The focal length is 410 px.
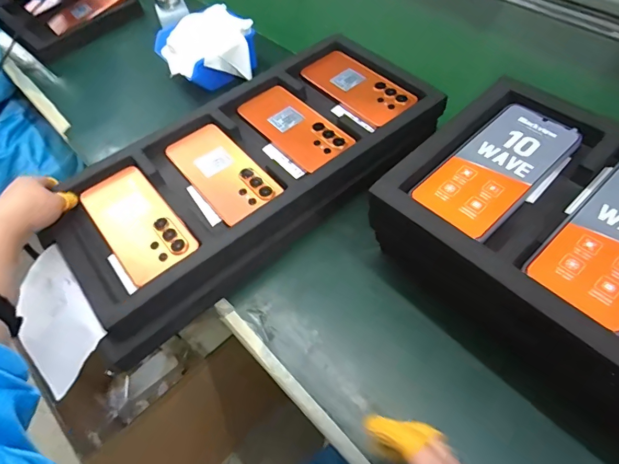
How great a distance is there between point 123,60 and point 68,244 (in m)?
0.452

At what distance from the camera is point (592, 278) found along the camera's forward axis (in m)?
0.316

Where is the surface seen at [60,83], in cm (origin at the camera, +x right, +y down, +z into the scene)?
(-46.3, -27.6, 75.9)

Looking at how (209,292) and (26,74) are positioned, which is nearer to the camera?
(209,292)

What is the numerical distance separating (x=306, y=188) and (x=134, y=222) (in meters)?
0.201

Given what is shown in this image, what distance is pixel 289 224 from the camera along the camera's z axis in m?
0.470

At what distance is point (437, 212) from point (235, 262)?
0.712ft

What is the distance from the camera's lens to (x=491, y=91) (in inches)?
17.09

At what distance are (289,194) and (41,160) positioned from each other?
0.676m

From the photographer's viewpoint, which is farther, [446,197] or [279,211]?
[279,211]

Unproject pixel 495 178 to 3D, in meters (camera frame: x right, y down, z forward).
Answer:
(0.173, -0.050, 0.379)

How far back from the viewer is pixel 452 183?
1.253 ft

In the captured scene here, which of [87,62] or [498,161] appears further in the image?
[87,62]

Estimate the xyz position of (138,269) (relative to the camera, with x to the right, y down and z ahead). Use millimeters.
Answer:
(-182, 40, 433)

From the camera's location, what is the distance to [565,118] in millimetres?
410

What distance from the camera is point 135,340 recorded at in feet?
1.333

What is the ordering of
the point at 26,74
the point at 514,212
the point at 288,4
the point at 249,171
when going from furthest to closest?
1. the point at 288,4
2. the point at 26,74
3. the point at 249,171
4. the point at 514,212

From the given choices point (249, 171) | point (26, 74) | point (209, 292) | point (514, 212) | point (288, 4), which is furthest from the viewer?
point (288, 4)

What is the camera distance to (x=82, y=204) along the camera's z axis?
0.488 meters

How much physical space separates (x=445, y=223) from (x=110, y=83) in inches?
26.58

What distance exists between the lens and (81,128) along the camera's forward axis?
682 mm

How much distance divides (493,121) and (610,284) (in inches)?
7.54

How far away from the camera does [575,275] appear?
32.0 cm
